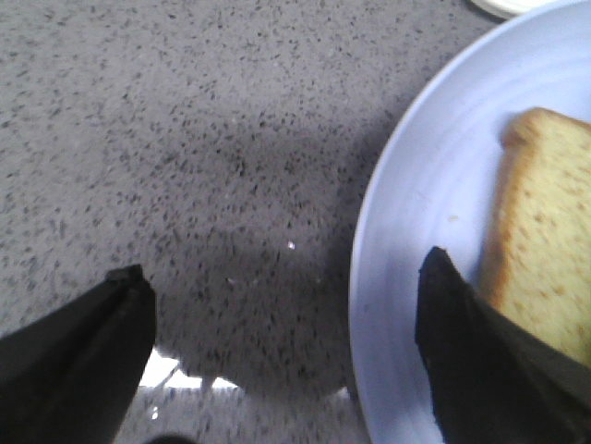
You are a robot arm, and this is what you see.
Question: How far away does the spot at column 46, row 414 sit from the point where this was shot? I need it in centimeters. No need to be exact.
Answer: approx. 7 centimeters

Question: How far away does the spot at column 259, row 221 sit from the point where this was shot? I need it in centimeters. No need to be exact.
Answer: approx. 18 centimeters

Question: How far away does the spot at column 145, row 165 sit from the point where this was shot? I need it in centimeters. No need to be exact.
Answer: approx. 18 centimeters

